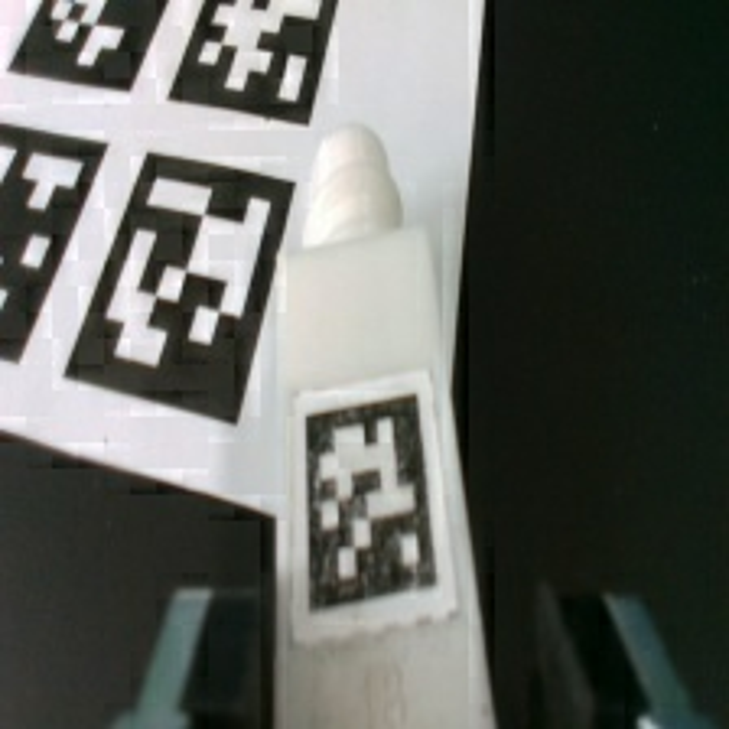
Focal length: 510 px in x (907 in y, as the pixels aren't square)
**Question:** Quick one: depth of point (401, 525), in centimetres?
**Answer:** 7.6 cm.

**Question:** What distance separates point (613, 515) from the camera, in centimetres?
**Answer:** Estimated at 11.0 cm.

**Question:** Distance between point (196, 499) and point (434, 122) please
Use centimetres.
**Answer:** Roughly 9.2 cm in a straight line.

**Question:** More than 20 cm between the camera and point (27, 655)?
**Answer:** No

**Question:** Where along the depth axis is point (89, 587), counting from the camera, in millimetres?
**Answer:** About 112 mm.

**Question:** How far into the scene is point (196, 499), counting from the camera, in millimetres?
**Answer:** 117 mm, roughly.

